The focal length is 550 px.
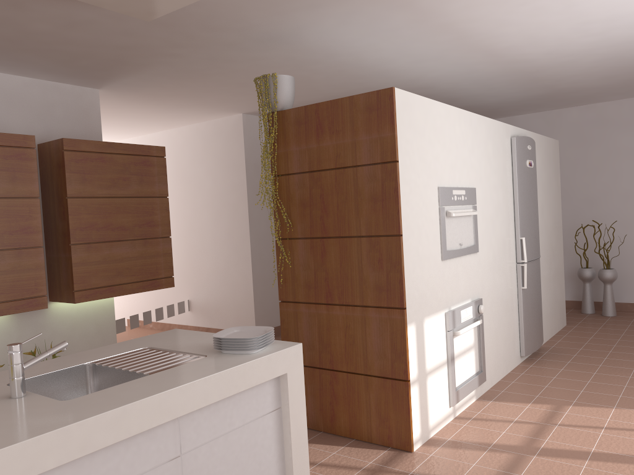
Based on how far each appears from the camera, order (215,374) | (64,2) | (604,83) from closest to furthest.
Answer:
(215,374) → (64,2) → (604,83)

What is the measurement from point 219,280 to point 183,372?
4.42 metres

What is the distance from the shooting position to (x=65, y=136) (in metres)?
4.34

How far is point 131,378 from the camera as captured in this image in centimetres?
204

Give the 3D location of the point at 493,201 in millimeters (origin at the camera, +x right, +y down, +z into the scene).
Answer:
(1339, -271, 4173)

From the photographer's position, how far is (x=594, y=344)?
16.7ft

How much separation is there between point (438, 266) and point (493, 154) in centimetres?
133

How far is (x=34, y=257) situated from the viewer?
3.76 metres

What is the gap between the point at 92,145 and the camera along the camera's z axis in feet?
13.5

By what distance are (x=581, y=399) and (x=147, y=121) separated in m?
4.98

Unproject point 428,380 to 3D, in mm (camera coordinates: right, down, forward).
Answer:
(647, 831, 3196)

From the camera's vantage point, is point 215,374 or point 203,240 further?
point 203,240

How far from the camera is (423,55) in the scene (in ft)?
13.6

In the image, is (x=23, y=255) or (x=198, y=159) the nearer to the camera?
(x=23, y=255)

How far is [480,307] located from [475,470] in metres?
1.28

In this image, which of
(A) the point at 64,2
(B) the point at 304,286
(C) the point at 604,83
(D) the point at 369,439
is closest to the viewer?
(A) the point at 64,2

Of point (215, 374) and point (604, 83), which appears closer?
point (215, 374)

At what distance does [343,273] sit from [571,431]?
160 centimetres

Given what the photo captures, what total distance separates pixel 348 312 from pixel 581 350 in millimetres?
2806

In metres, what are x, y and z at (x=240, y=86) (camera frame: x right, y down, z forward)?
(-0.66, -1.31, 4.76)

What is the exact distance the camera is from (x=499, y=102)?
6.17 metres

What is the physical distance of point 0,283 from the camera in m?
3.58

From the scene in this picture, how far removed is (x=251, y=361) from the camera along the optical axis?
206 cm
